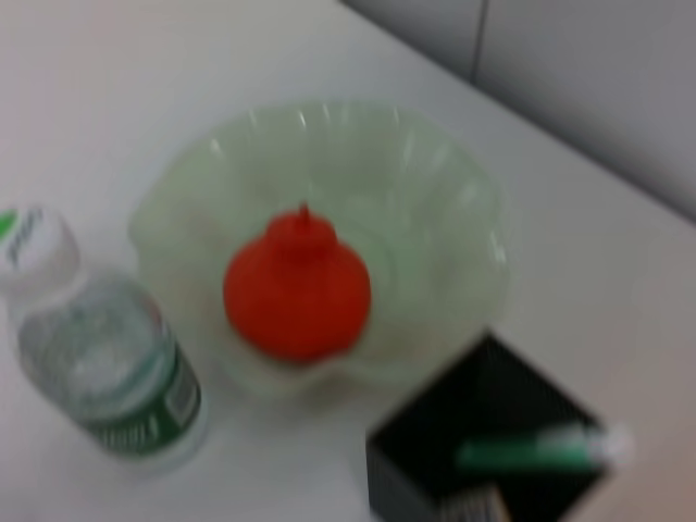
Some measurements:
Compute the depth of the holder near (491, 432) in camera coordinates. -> 0.249 meters.
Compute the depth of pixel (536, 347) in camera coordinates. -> 0.392 meters.
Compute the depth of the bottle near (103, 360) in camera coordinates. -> 0.275 meters.
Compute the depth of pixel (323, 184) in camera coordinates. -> 0.453 meters.
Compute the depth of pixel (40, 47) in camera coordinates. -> 0.584 meters.
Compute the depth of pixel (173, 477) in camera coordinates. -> 0.352 meters.
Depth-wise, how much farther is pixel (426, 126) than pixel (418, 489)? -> 0.192 meters.
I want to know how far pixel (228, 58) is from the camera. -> 0.565 meters.
